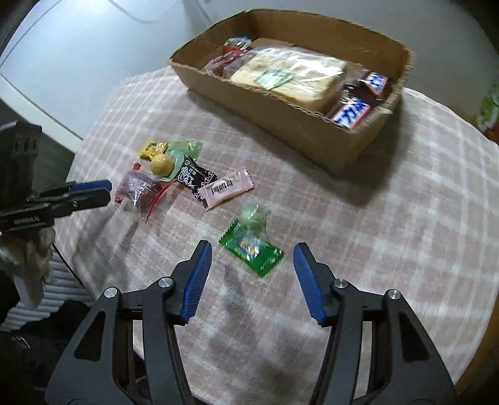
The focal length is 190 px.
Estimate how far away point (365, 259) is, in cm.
11.9
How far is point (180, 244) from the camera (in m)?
0.163
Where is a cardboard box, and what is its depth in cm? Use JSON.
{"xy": [312, 124], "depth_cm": 10.6}
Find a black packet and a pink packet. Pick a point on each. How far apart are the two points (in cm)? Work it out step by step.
Black packet: at (194, 176), depth ≈ 17.6 cm
Pink packet: at (226, 188), depth ≈ 16.6 cm
Gap across the image ≈ 3.4 cm
Depth gap = 17.6 - 16.6 = 1.0 cm
Straight-line distance = sqrt(gap across the image^2 + depth gap^2) = sqrt(3.4^2 + 1.0^2) = 3.5 cm
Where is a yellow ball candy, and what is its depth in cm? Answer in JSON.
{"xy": [161, 164], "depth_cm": 18.5}
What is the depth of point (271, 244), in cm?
14.2
